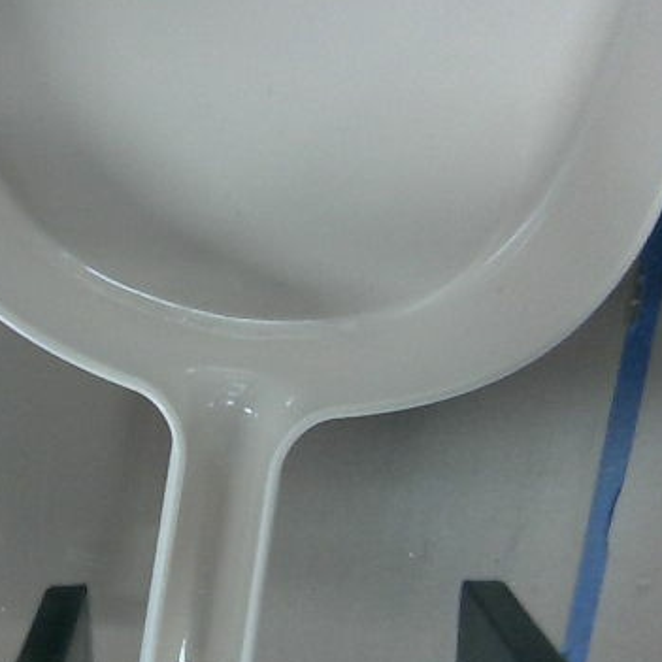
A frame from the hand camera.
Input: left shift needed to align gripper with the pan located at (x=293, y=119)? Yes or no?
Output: no
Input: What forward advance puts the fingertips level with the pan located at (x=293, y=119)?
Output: 13.8 cm
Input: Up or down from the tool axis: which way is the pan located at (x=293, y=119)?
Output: up
